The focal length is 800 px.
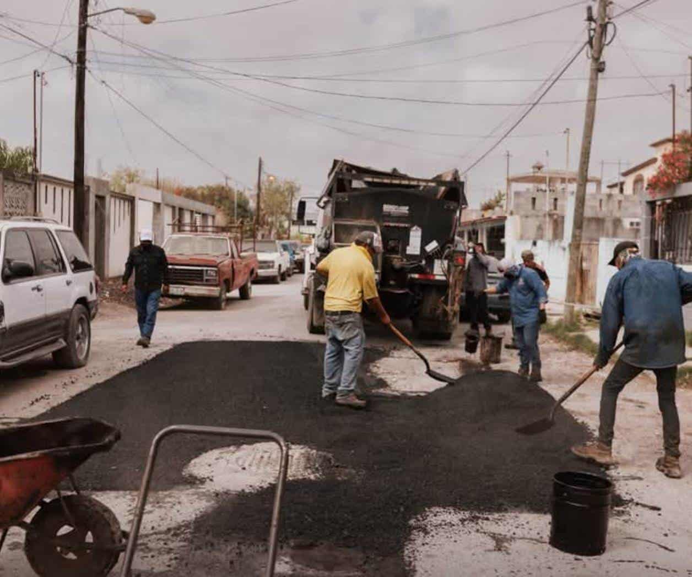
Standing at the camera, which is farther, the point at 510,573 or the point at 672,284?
the point at 672,284

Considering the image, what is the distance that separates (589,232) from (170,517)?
38410 mm

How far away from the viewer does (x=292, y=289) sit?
97.8 feet

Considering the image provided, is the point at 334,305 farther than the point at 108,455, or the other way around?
the point at 334,305

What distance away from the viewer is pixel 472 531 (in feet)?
16.2

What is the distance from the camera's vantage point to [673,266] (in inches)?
257

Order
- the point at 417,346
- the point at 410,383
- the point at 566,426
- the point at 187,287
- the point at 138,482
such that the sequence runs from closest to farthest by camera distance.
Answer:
the point at 138,482 → the point at 566,426 → the point at 410,383 → the point at 417,346 → the point at 187,287

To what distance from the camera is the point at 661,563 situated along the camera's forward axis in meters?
4.51

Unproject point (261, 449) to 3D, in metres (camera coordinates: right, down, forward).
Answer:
(-0.70, 1.34, 6.66)

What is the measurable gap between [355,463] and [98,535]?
8.75 ft

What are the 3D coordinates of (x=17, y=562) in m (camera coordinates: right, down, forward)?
(-1.75, 1.46, 4.27)

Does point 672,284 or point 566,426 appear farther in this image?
point 566,426

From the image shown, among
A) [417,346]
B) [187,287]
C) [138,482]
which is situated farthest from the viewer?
[187,287]

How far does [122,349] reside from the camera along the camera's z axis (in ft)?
41.0

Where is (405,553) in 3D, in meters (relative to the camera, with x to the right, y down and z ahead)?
(0.33, 1.49, 4.53)

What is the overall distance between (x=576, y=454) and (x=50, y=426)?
167 inches

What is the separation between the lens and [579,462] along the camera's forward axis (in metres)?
6.54

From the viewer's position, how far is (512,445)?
7.04m

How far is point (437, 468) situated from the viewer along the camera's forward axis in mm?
6223

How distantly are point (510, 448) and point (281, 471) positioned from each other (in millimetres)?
3539

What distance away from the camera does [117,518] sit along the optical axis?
4578 millimetres

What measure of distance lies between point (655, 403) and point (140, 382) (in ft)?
19.9

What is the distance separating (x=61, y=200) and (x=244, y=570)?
20094mm
